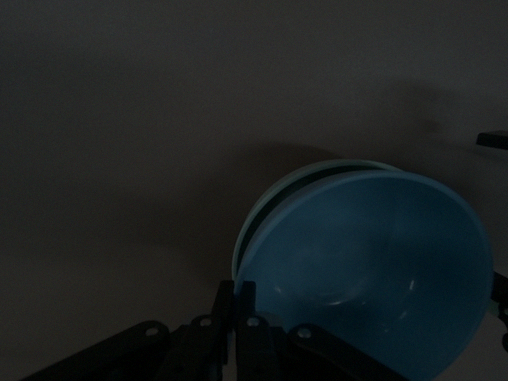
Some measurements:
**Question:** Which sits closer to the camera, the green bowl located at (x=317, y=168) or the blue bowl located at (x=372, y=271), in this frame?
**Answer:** green bowl

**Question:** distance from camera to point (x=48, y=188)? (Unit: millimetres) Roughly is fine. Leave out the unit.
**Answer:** 210

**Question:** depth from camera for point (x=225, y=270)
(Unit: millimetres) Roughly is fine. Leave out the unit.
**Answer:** 239

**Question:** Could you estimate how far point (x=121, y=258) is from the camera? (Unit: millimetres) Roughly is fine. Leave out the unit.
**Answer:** 230

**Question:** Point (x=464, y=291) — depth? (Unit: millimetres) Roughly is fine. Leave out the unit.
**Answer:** 164

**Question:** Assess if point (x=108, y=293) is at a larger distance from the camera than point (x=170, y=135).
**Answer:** yes

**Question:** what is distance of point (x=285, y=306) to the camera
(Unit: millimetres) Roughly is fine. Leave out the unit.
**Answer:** 198

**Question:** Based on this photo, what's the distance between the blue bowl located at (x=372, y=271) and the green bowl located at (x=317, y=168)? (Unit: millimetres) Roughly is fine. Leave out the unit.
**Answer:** 83

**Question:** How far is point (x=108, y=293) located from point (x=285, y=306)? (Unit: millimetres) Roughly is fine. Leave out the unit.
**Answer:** 140

